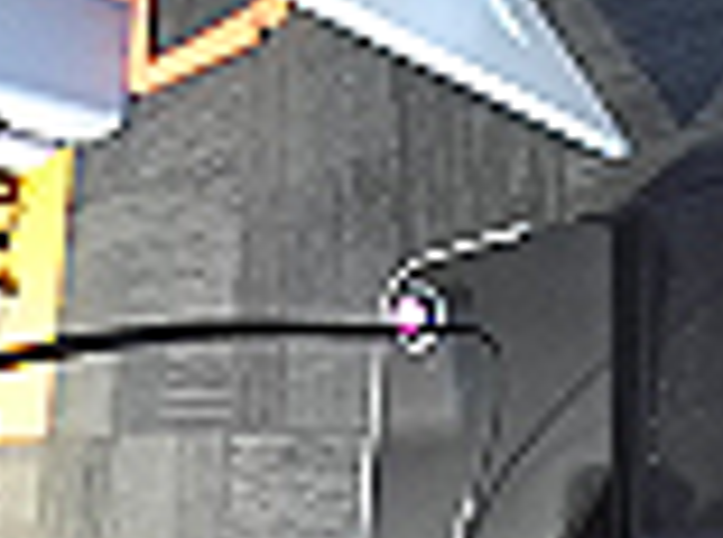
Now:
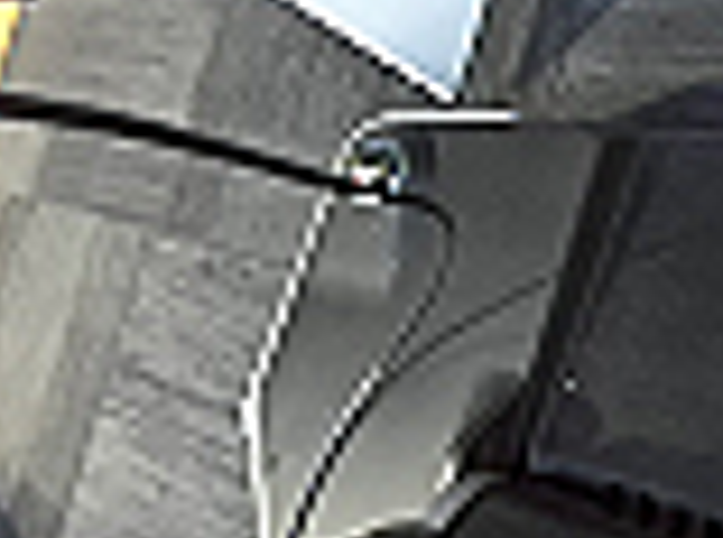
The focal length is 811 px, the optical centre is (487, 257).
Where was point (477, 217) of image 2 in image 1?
[519, 330]
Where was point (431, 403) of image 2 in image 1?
[528, 515]
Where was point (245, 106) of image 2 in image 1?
[284, 291]
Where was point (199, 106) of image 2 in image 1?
[242, 303]
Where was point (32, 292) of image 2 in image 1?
[131, 523]
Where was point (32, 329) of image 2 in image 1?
out of view
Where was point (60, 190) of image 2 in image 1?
[134, 416]
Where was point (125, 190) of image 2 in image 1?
[192, 400]
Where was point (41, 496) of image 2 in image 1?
out of view
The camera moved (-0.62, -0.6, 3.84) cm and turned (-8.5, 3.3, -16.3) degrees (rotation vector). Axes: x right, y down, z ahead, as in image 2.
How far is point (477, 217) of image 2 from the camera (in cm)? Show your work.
In image 1: (519, 330)
Lens distortion: small
Without the rotation = (519, 330) rotated by (8.5, -3.3, 16.3) degrees = (468, 210)
Shift in x = 468 − 477 = -9 px, too small to triangulate
Estimated depth ≈ 58.5 cm
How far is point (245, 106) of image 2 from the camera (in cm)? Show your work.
In image 1: (284, 291)
Lens distortion: small
Without the rotation = (284, 291) rotated by (8.5, -3.3, 16.3) degrees = (248, 105)
Shift in x = 248 − 245 = 3 px, too small to triangulate
Estimated depth ≈ 114.6 cm
